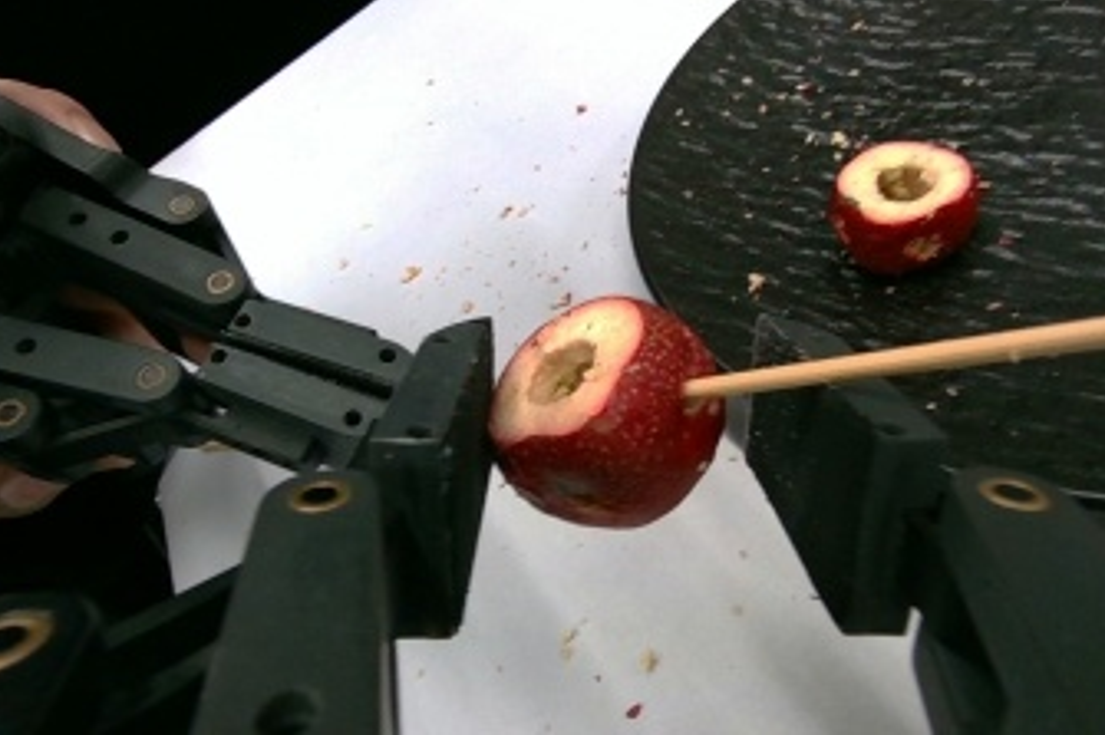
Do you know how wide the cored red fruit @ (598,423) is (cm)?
Around 2.7 centimetres
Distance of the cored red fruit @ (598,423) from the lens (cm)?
Around 8.2 centimetres
